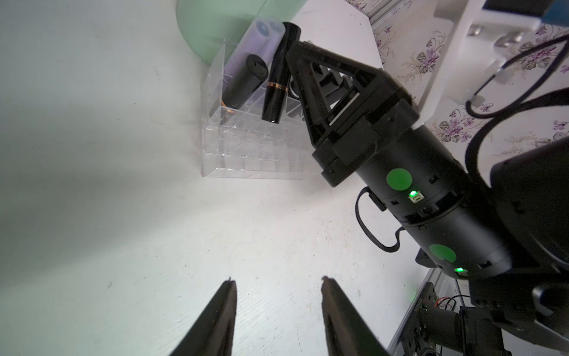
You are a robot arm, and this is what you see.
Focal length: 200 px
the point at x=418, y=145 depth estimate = 125 mm
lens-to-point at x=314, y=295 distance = 265 mm
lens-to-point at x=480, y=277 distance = 124 mm
